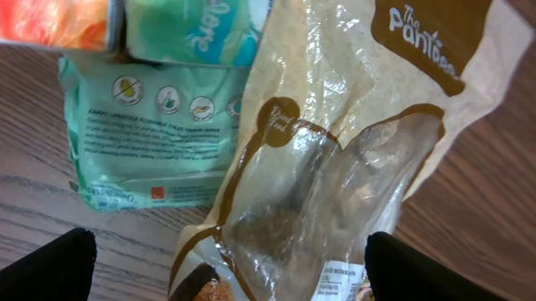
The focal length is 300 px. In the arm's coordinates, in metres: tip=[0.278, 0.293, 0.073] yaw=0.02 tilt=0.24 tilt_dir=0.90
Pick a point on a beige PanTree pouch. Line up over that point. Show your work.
Beige PanTree pouch: pixel (394, 44)
Where the gripper would land: (223, 193)
Offset right in the picture ≈ 0.081 m
Offset up in the picture ≈ 0.064 m
Picture right, in the arm's axes = (cos(yaw), sin(yaw)) = (cos(0.02), sin(0.02)) = (1.000, 0.020)
Picture up, in the arm's axes = (-sin(yaw), cos(yaw)) = (-0.020, 1.000)
Move = offset right × picture right + offset up × picture up = 0.081 × (1.000, 0.020) + 0.064 × (-0.020, 1.000) = (0.080, 0.066) m
New position = tip + move = (0.278, 0.293) + (0.080, 0.066) = (0.358, 0.359) m
Length of the move = √(0.080² + 0.066²) = 0.104 m
Lined up before moving (within 0.02 m)? 0.104 ≥ 0.02, so no
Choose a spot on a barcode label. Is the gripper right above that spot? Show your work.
Barcode label: pixel (330, 285)
Where the gripper would land: (223, 193)
Offset right in the picture ≈ 0.054 m
Offset up in the picture ≈ -0.052 m
Picture right, in the arm's axes = (cos(yaw), sin(yaw)) = (cos(0.02), sin(0.02)) = (1.000, 0.020)
Picture up, in the arm's axes = (-sin(yaw), cos(yaw)) = (-0.020, 1.000)
Move = offset right × picture right + offset up × picture up = 0.054 × (1.000, 0.020) + (-0.052) × (-0.020, 1.000) = (0.055, -0.051) m
New position = tip + move = (0.278, 0.293) + (0.055, -0.051) = (0.333, 0.242) m
Length of the move = √(0.055² + (-0.051)²) = 0.075 m
Lined up (within 0.02 m)? 0.075 ≥ 0.02, so no
